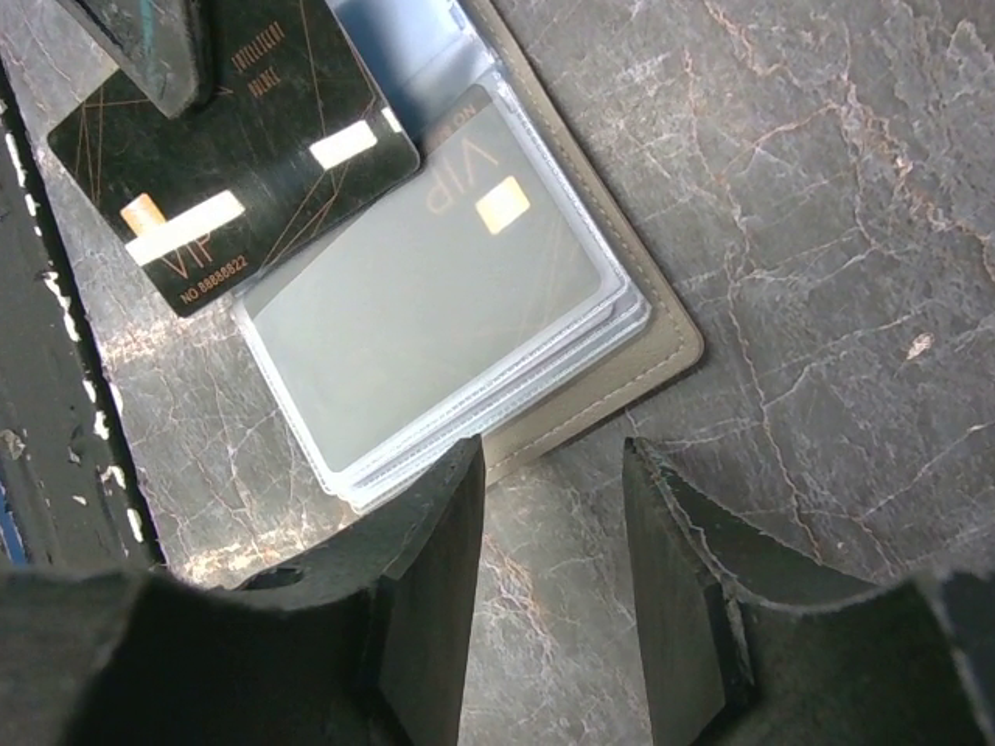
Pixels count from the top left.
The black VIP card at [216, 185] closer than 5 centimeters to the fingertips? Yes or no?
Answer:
no
